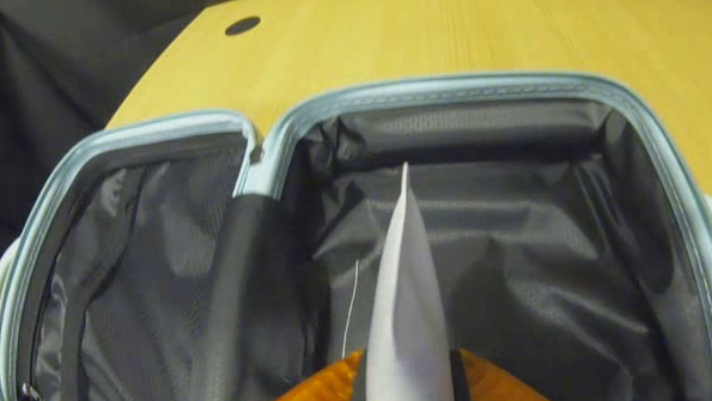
Could you estimate how far the surface at (433, 177) is from the camera?
252 mm

Which of these two is further from the camera: the strap @ (241, 301), the wooden table @ (491, 22)?
The wooden table

Between the suitcase @ (686, 194) and the surface at (580, 378), what's the distance?
125 mm

What's the z-distance of the suitcase @ (686, 194) from the camera?
142 mm

